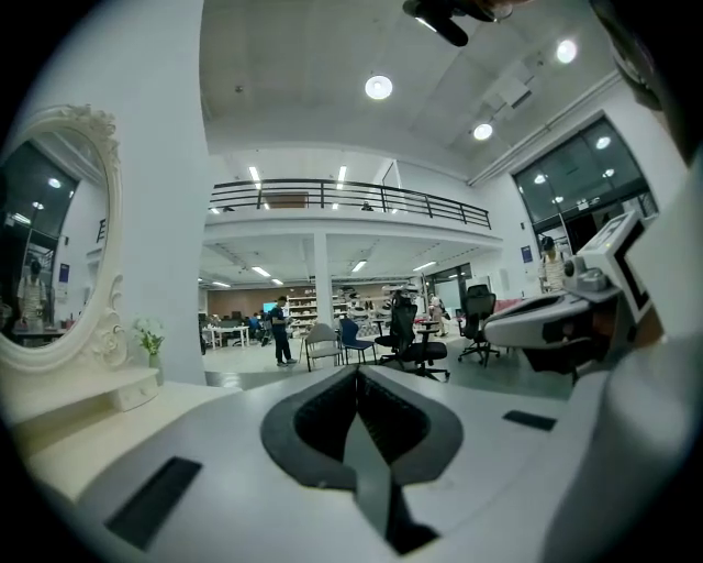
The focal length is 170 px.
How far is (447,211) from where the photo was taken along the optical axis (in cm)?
376.6

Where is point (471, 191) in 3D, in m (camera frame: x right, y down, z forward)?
(4.013, -3.108, 4.482)

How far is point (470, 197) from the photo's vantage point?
4.40 m

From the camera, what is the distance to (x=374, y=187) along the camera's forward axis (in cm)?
336.6

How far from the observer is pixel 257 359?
3361mm

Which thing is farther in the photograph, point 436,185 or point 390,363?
point 436,185

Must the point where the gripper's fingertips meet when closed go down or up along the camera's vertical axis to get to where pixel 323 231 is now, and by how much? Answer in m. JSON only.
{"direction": "up", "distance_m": 0.978}

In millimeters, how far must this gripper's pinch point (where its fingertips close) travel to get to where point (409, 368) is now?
2496

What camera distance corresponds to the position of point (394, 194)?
357.5 centimetres

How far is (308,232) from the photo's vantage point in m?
2.79

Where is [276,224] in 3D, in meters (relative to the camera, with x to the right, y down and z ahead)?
(-1.367, -1.037, 2.683)

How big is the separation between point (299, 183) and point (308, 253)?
172.1cm

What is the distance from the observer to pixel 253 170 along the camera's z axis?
147.29 inches

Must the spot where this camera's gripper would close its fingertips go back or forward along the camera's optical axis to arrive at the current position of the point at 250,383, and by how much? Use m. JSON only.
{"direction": "forward", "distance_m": 1.957}

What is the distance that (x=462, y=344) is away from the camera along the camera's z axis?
3139 mm

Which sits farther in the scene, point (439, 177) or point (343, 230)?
point (439, 177)

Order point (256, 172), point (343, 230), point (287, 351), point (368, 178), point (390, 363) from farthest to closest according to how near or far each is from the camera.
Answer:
point (368, 178), point (256, 172), point (287, 351), point (343, 230), point (390, 363)

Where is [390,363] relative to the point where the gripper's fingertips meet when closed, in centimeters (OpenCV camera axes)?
(60.8, 128.3, 245.2)

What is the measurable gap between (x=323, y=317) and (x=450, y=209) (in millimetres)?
4220

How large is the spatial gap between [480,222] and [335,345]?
5.32m

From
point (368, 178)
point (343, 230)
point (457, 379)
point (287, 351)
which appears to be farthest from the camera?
point (368, 178)

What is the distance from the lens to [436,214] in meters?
3.69

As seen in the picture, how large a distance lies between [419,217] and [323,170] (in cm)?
308.3

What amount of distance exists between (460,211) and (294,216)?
4336 millimetres

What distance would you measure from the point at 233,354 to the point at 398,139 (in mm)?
7129

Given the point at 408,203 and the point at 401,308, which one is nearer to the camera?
the point at 401,308

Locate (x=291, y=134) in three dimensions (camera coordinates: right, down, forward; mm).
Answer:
(-1428, -3440, 2921)
